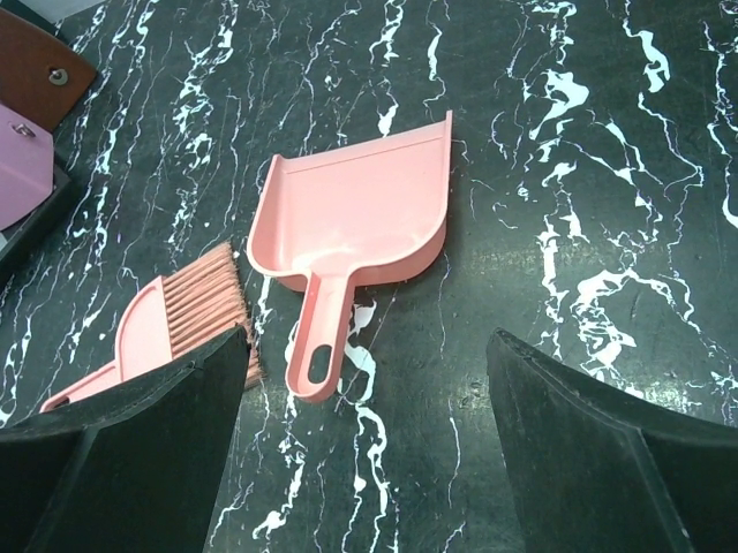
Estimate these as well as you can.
### How far from the camera would you say the dustpan located at x=359, y=212 is in metres?
0.318 m

### Of the spot at pixel x=416, y=517 and the brush located at x=190, y=317, which is a longer way from the camera?
The brush located at x=190, y=317

### Quick one: depth of the spot at pixel x=65, y=112 in metres?
0.543 m

### Checking: how far is the spot at pixel x=590, y=88 from my camera right now in metres?
0.290 m

